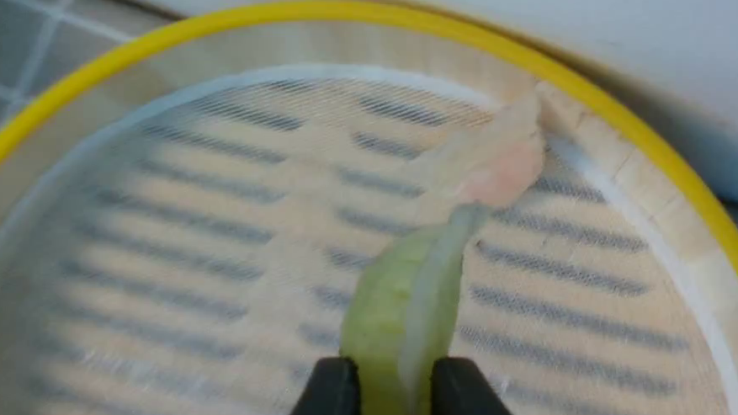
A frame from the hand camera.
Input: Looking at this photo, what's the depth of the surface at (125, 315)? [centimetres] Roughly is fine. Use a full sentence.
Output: From the viewpoint of this photo, the surface at (125, 315) is 25cm away.
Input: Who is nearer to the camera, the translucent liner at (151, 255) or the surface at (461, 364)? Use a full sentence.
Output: In the comparison between the translucent liner at (151, 255) and the surface at (461, 364), the closer to the camera is the surface at (461, 364).
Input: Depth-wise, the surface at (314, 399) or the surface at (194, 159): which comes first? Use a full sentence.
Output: The nearer to the camera, of the surface at (314, 399) and the surface at (194, 159), is the surface at (314, 399).
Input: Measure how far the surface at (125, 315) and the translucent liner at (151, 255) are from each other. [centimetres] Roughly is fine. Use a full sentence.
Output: The direct distance between the surface at (125, 315) and the translucent liner at (151, 255) works out to 2cm.
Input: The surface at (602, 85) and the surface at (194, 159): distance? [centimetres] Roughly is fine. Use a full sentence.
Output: The direct distance between the surface at (602, 85) and the surface at (194, 159) works out to 13cm.
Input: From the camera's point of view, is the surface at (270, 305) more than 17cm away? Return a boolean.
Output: True
